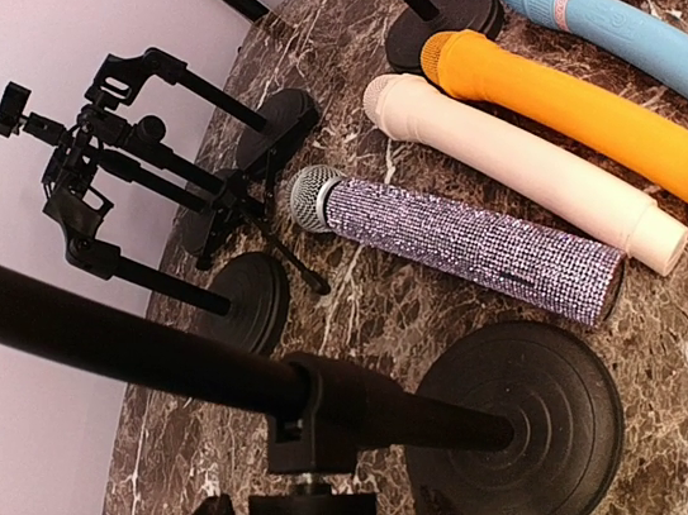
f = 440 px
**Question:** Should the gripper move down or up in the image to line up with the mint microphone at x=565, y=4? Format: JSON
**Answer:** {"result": "up"}

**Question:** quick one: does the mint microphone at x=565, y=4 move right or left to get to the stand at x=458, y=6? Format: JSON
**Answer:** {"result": "left"}

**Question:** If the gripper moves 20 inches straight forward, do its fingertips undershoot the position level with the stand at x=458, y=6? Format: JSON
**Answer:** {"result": false}

